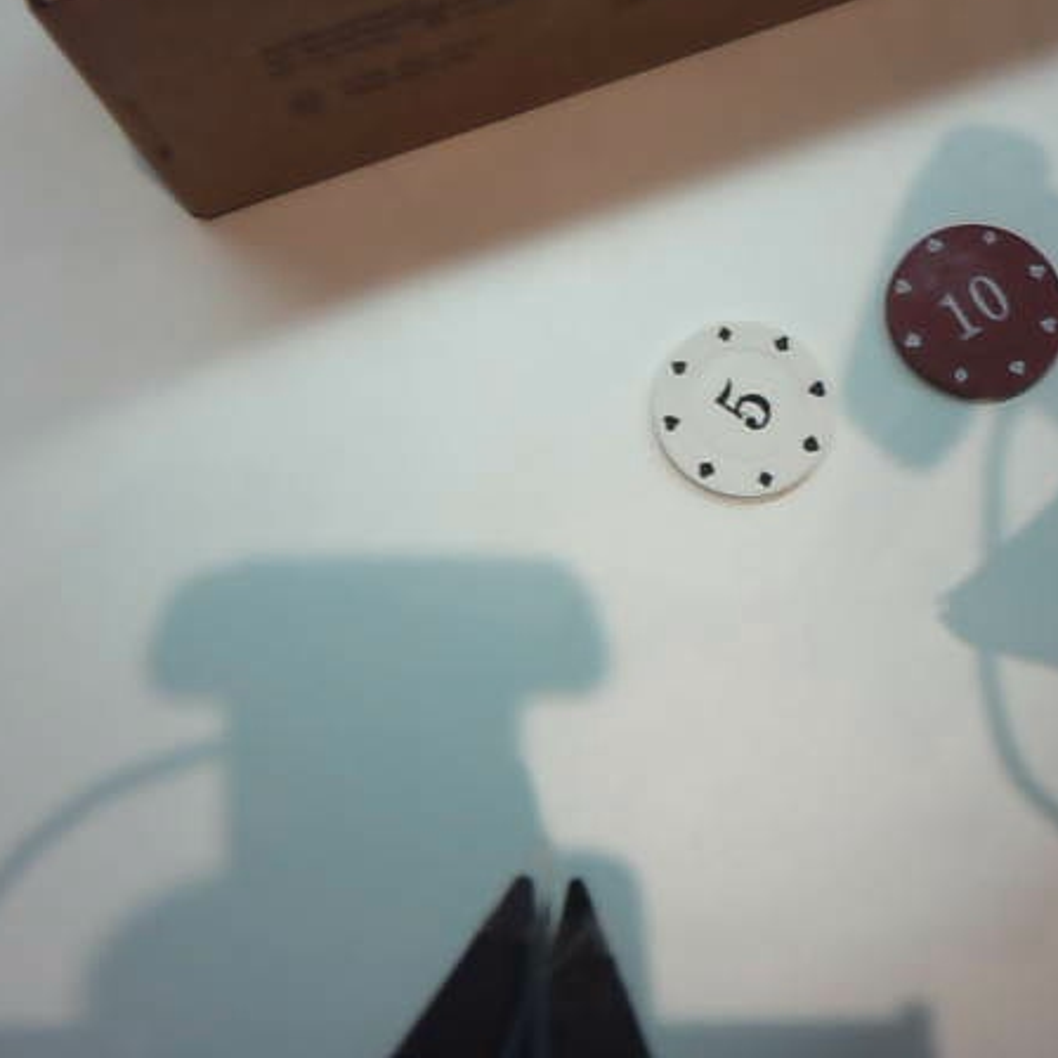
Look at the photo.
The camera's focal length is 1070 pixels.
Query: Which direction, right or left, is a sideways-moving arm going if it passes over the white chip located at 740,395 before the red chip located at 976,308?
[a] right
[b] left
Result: a
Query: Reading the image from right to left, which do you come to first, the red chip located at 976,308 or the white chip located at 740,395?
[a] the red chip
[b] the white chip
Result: a
